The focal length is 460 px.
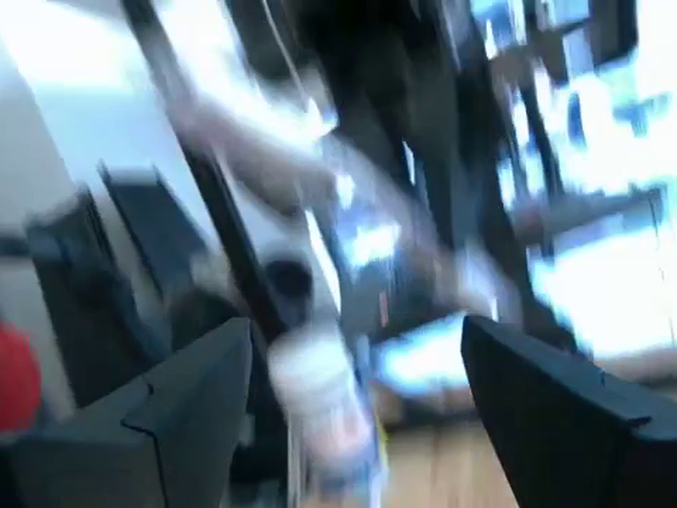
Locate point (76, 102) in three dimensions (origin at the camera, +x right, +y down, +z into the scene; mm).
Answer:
(-1677, -972, 2844)

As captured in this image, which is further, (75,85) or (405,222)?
(75,85)

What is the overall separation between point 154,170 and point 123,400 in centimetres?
350.7

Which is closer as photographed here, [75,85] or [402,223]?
[402,223]

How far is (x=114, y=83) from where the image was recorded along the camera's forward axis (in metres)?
3.14

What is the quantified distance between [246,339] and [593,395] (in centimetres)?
6.4

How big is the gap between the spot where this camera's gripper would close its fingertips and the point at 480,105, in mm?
137

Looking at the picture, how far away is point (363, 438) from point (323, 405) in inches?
2.88

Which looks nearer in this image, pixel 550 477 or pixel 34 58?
pixel 550 477

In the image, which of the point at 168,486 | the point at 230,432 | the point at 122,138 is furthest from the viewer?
the point at 122,138

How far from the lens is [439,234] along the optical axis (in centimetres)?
18.6

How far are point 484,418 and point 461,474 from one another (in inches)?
22.49

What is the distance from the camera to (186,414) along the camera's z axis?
6.6 cm

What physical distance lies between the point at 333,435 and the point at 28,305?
9.244 ft

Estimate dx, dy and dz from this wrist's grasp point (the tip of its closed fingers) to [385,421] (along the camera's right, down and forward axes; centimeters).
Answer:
(7.1, 25.7, 64.7)

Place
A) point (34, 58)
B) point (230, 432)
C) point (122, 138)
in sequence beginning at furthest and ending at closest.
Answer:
point (122, 138) > point (34, 58) > point (230, 432)

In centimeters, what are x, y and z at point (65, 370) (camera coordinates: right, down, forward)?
(-163.2, 69.5, 265.3)

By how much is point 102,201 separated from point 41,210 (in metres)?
0.38

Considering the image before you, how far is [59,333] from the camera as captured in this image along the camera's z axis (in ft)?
8.67

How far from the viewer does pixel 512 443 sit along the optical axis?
8.6 centimetres

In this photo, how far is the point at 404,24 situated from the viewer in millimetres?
194

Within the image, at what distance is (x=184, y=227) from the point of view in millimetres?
3186

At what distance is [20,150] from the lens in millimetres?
2722

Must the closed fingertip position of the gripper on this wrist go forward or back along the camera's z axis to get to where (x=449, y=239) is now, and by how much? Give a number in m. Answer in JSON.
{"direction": "forward", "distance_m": 0.076}

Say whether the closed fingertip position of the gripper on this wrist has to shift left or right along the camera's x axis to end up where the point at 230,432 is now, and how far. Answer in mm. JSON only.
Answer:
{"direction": "left", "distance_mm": 27}

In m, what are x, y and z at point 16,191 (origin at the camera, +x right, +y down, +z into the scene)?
(-2.005, -0.391, 2.743)

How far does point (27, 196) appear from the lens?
2.75 m
